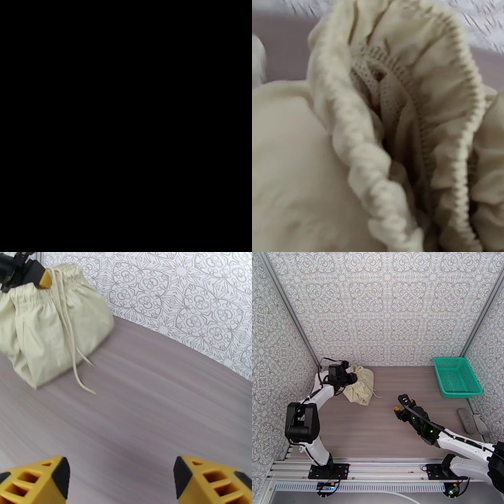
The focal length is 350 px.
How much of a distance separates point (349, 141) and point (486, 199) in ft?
0.096

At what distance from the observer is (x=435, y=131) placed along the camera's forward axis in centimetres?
7.1

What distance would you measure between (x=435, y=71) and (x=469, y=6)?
0.313m

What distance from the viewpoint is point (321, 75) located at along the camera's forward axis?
0.062 m

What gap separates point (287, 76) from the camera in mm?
296

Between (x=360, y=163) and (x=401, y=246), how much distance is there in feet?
0.048

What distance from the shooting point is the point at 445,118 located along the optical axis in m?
0.070

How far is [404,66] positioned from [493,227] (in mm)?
38

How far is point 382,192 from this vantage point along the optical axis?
0.179ft

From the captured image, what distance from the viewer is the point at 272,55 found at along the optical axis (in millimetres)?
301

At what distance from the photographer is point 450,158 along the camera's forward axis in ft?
0.213

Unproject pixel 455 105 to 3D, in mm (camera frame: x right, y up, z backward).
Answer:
(15, 4, -69)

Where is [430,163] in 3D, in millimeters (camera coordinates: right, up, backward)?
(11, -8, -72)

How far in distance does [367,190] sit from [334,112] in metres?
0.014

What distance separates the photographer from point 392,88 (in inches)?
2.96

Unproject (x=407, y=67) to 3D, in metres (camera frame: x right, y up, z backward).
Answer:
(0.006, 0.013, -0.074)

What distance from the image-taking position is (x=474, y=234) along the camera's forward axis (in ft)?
0.216

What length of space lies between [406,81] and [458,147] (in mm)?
19
